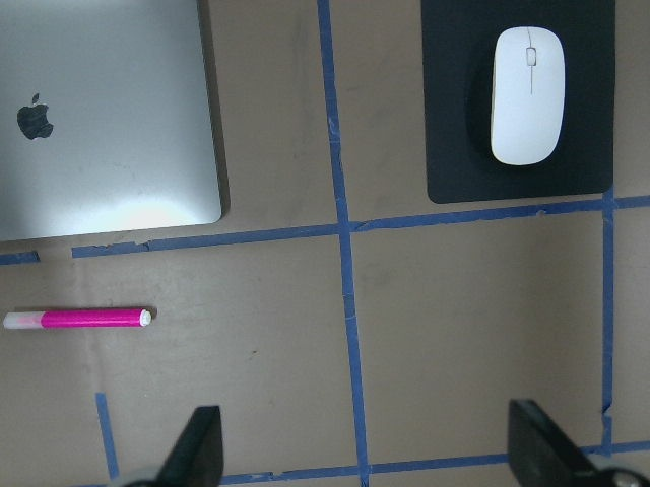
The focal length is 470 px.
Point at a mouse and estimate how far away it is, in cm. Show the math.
Location: (527, 96)
Edge pixels: (525, 165), (531, 26)
Size in the image = sqrt((531 - 525)^2 + (165 - 26)^2) = 139 px
Real size: about 11.2 cm
Depth = focal length * real size / size in the image = 470 * 11.2 / 139 = 37.9 cm
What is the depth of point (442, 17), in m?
0.40
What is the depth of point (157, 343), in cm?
44.6
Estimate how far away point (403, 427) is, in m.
0.46
